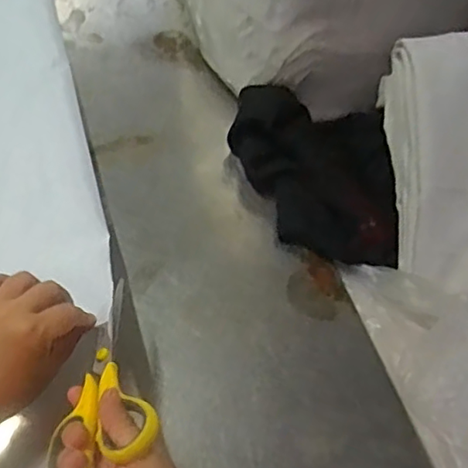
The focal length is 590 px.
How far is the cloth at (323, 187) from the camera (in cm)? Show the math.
Opposite edges: (283, 86), (283, 244)
Physical size: about 17.4 cm
Size in the image = 244 - 86 = 158 px
Distance = focal length * physical size / size in the image = 590 * 17.4 / 158 = 65.0 cm
